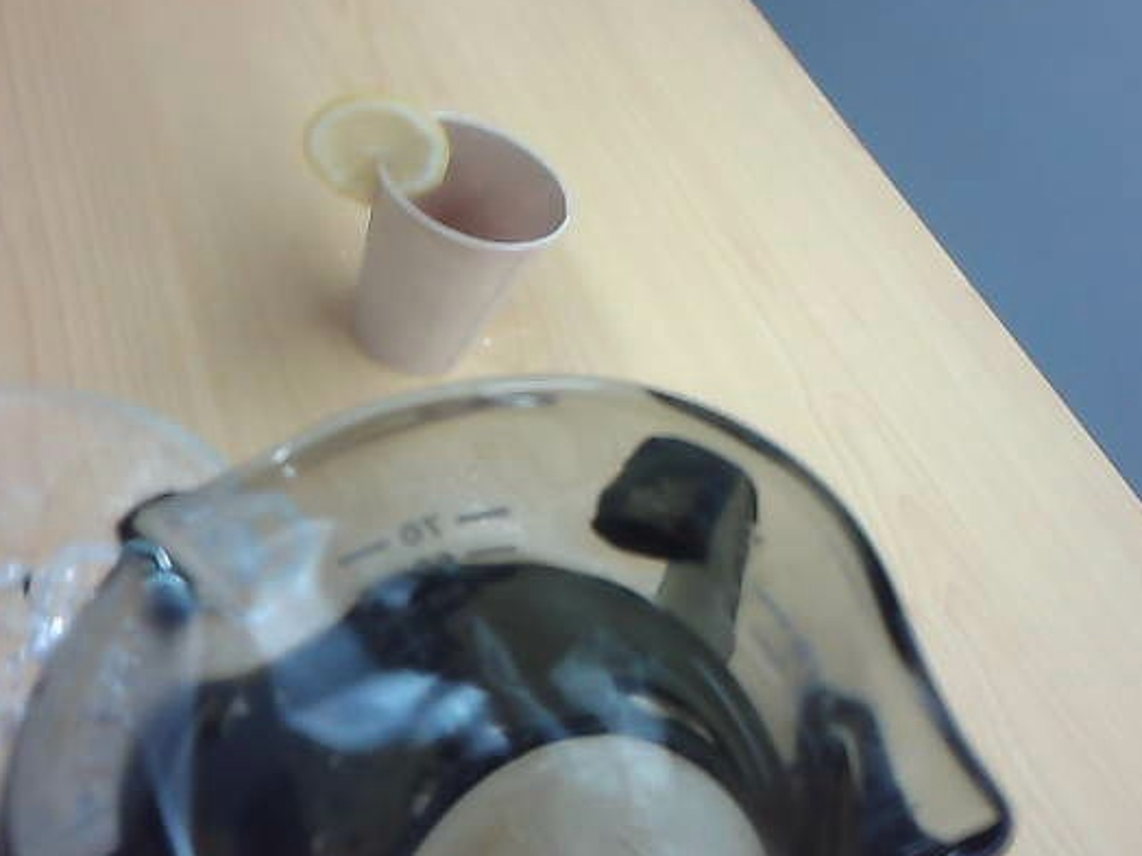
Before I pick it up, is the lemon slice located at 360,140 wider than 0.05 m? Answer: No
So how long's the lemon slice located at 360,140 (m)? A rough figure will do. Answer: Approx. 0.05 m
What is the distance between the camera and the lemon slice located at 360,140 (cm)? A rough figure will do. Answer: Approx. 35 cm
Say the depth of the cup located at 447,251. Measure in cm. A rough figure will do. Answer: Approx. 36 cm
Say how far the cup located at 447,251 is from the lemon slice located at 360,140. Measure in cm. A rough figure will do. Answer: Approx. 5 cm
